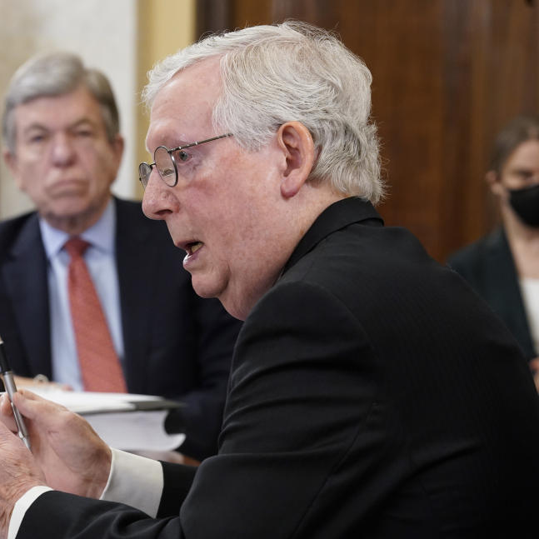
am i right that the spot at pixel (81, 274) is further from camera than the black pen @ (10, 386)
yes
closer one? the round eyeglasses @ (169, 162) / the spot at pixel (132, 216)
the round eyeglasses @ (169, 162)
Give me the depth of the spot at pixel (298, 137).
141.0 cm
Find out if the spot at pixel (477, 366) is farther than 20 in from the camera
yes
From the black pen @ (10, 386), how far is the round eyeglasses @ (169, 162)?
26.3 cm
